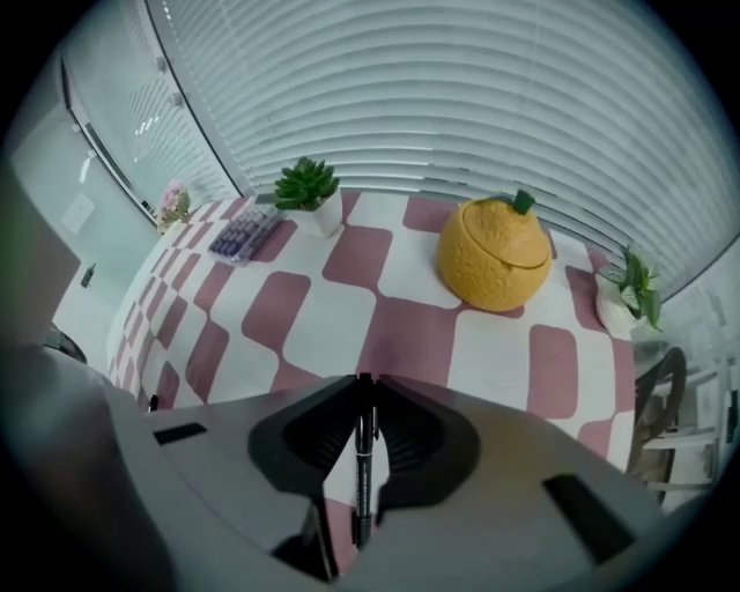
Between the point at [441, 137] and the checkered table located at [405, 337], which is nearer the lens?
the checkered table located at [405, 337]
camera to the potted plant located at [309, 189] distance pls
166 millimeters
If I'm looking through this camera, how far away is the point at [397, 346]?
139 millimeters
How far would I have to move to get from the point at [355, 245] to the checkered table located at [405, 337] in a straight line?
117 millimeters
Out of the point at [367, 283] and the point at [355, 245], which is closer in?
the point at [367, 283]
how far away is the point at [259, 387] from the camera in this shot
136 millimeters
